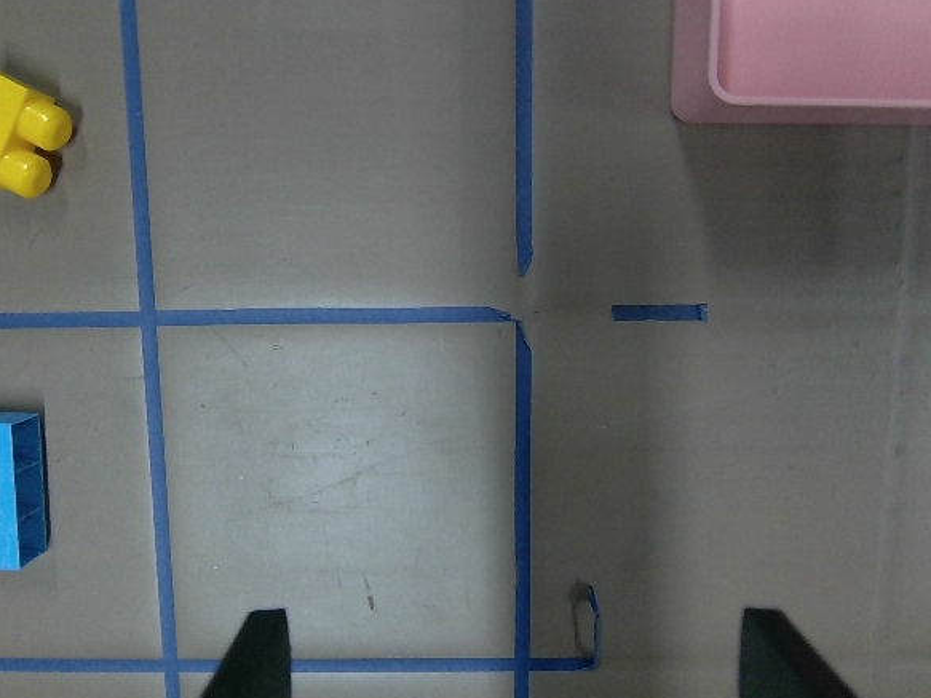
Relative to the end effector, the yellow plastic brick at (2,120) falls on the left.
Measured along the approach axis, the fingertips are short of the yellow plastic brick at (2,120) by 0.285 metres.
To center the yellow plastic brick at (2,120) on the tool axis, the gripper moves 0.281 metres left and 0.162 metres up.
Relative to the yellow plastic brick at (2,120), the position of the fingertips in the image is lower.
